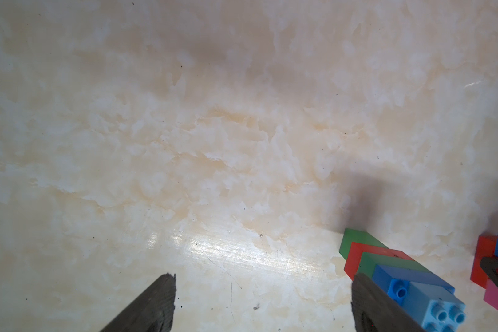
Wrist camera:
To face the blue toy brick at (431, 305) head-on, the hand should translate 12.3 cm right and 5.8 cm down.
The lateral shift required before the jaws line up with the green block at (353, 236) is 11.3 cm right.
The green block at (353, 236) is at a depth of 24.8 cm.
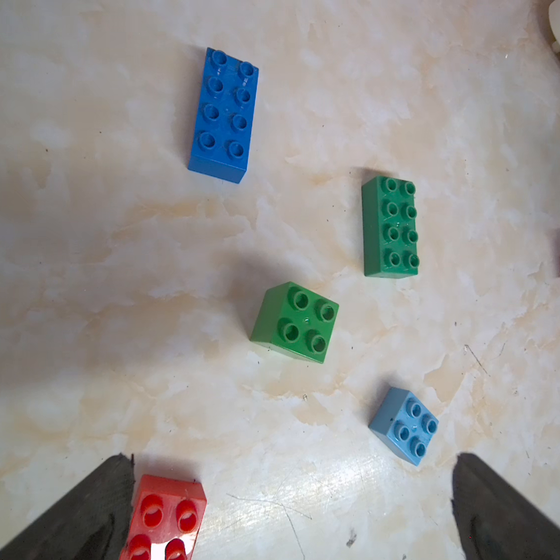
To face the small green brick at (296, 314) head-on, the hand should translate 0.5 cm right and 0.1 cm up.
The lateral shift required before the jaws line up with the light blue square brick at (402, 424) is 7.2 cm right.
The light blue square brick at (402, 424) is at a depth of 20.7 cm.
